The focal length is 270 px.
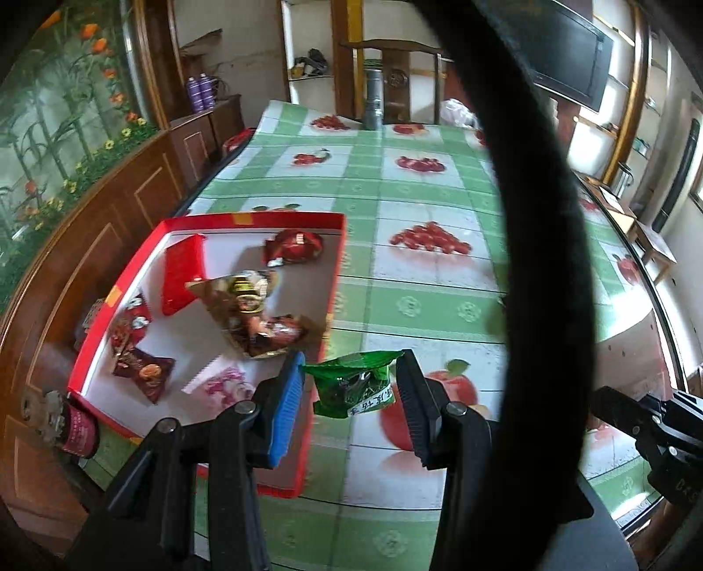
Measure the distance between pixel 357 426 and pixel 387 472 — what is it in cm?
4.1

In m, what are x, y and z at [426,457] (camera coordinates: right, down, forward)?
(0.022, 0.048, 0.064)

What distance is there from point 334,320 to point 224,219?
191 millimetres

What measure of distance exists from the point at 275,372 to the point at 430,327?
0.135 metres

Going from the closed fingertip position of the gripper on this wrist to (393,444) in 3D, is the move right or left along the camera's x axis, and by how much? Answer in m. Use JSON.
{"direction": "right", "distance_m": 0.032}

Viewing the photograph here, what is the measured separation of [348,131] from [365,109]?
7.0 centimetres

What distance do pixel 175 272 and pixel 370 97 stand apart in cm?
52.8

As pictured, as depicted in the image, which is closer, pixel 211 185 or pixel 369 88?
pixel 211 185

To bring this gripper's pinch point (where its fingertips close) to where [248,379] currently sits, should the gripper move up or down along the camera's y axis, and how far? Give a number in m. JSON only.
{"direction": "down", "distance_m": 0.036}

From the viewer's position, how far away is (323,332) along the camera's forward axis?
198 mm

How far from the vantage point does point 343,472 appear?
0.514 ft

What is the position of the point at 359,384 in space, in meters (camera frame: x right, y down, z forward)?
(0.004, 0.039, 0.107)

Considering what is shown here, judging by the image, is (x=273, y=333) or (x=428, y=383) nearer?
(x=428, y=383)

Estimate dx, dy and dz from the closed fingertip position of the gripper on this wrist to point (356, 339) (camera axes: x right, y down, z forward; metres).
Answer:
(0.006, 0.006, 0.092)

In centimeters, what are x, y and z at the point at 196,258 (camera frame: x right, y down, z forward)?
(-16.6, -3.4, 25.9)

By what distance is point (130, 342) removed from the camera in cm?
19.2

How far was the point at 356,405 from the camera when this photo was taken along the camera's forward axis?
108 mm

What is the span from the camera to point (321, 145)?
0.489 meters

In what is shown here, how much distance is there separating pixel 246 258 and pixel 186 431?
0.768 feet

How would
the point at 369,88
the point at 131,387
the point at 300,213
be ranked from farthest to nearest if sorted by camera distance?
the point at 369,88, the point at 300,213, the point at 131,387

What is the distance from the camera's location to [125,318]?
0.202 m

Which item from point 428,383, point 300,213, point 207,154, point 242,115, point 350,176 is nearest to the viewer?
point 428,383

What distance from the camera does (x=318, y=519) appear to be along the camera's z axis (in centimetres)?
13.4

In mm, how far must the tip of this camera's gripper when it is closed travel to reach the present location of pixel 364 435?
82

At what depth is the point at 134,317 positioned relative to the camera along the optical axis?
0.201 meters

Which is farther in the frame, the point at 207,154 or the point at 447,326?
the point at 207,154

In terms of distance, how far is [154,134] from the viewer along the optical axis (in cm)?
87.2
